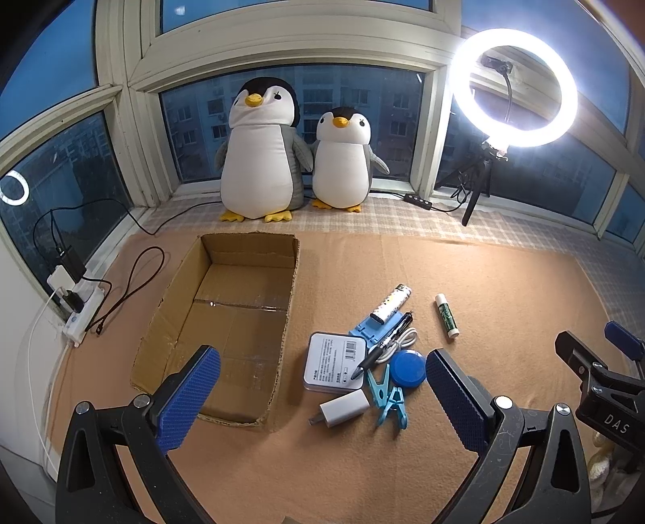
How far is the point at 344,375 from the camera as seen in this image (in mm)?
259

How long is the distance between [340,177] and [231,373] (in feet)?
1.295

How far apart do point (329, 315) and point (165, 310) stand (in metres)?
0.228

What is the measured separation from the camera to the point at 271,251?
15.06 inches

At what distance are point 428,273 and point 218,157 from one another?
481mm

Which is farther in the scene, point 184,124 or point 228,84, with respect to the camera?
point 184,124

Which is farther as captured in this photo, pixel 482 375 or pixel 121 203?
pixel 121 203

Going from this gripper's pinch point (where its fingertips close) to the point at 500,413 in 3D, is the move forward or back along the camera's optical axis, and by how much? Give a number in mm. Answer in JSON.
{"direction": "back", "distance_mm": 75}

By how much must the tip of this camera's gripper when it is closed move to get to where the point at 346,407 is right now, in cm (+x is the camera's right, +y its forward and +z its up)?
(2.3, 9.4, -9.8)

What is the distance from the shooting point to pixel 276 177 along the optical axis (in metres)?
0.450

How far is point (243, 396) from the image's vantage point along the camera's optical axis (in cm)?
25.6

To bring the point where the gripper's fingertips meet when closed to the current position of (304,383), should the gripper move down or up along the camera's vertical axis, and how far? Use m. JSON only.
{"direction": "down", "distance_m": 0.084}

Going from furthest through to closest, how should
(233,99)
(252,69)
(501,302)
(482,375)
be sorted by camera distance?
1. (233,99)
2. (252,69)
3. (501,302)
4. (482,375)

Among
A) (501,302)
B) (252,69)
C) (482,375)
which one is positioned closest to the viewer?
(482,375)

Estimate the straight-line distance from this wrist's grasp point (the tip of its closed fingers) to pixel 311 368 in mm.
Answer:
152

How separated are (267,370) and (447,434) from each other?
0.233 meters

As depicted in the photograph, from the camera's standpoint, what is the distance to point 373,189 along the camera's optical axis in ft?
1.884

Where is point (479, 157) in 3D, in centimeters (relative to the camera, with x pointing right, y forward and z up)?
(35.4, 43.5, 26.8)

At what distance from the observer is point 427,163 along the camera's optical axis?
501mm

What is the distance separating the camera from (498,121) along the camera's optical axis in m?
0.330

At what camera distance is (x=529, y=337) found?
11.72 inches

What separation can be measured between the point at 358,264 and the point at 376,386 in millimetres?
209

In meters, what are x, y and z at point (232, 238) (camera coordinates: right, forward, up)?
(-0.143, 0.370, 0.058)

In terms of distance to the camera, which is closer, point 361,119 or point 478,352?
point 478,352

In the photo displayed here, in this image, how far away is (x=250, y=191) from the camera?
45.2cm

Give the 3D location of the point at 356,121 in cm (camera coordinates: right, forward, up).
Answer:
(6.1, 39.7, 28.9)

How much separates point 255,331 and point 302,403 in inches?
4.53
